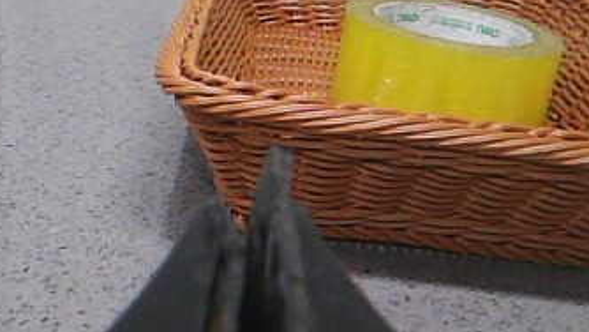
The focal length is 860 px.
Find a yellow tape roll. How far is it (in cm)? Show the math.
Pixel: (415, 53)
Edge pixels: (341, 43), (556, 72)
Size in pixels = √((556 - 341)² + (72 - 43)²) = 217 px
Actual size ≈ 10.4 cm
Distance = focal length · actual size / size in pixels = 860 · 10.4 / 217 = 41.2 cm
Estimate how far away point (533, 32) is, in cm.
44.7
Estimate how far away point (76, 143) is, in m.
0.405
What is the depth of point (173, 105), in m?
0.466
